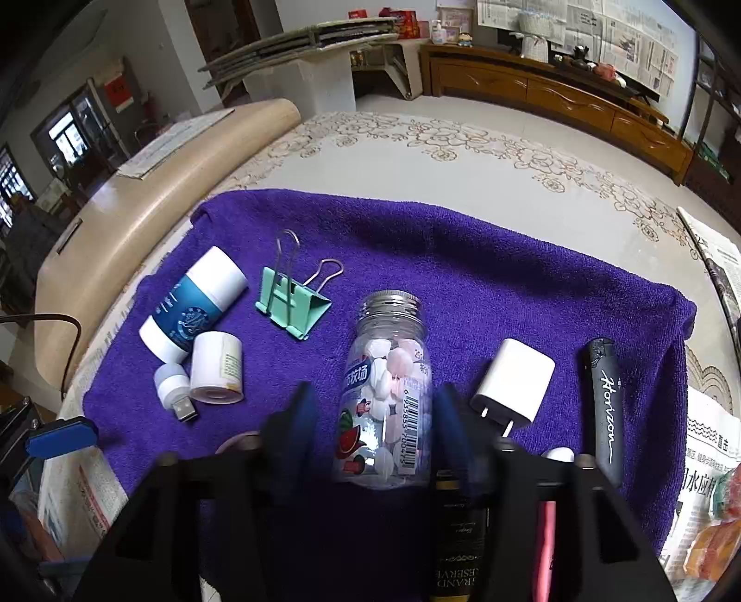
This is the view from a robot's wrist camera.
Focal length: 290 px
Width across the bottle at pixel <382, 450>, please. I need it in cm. roughly 3.3 centimeters
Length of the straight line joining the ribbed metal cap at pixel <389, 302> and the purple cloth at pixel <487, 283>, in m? roughly 0.064 meters
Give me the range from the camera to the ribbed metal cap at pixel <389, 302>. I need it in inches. roughly 4.8 inches
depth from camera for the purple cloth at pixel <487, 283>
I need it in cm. roughly 15.0 centimeters
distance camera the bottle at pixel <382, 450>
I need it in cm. roughly 8.7 centimeters
